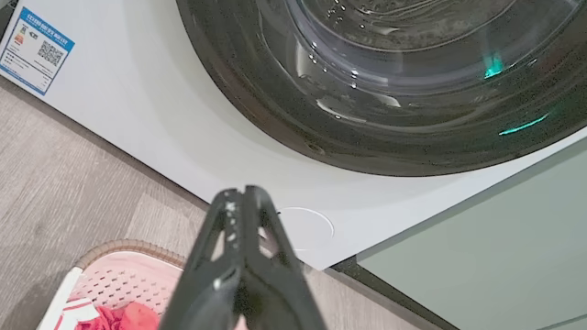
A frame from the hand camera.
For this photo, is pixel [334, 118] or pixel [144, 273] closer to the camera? Pretty sure it's pixel [144, 273].
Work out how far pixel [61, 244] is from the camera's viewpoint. Close to 53.6 centimeters.
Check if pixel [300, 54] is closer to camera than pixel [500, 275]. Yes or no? Yes
